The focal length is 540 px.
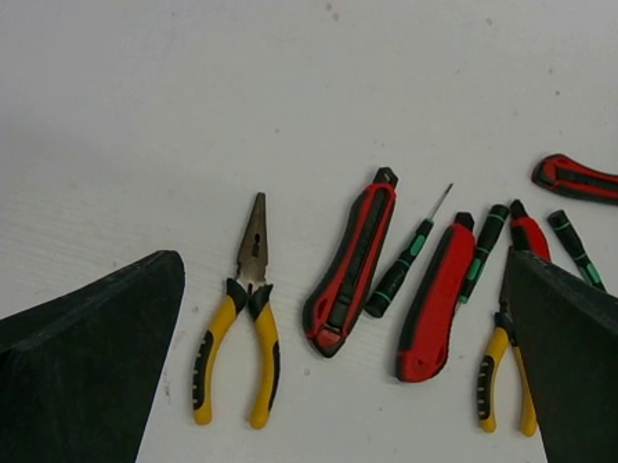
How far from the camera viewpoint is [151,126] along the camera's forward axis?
0.399 meters

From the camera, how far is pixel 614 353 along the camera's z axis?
0.271ft

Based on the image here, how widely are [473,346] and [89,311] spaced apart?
1.284ft

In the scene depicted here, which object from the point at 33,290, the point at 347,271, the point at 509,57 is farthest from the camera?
the point at 509,57

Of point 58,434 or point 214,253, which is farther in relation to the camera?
point 214,253

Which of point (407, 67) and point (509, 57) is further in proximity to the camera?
point (509, 57)

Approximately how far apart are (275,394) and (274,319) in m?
0.051

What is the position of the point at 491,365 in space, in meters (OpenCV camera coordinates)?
(0.149, 0.109, 0.432)

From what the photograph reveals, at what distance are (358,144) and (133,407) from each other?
0.355m

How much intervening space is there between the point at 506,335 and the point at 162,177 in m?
0.301

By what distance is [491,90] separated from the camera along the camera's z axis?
51.6cm

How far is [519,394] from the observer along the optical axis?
449 millimetres

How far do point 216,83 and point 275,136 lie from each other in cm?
6.1

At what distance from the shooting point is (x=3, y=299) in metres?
0.347

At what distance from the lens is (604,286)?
50.8 centimetres

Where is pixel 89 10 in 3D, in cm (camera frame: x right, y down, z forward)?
(-16.1, -16.3, 40.4)

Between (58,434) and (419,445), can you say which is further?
(419,445)

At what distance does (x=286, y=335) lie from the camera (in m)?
0.397

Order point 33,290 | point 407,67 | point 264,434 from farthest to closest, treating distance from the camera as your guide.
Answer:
point 407,67
point 264,434
point 33,290

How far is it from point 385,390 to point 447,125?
0.242 m

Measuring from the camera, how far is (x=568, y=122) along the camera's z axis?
1.783 ft

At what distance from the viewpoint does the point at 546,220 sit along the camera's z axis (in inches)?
19.78

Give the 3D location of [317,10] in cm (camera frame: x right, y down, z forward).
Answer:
(0.7, -19.6, 46.9)
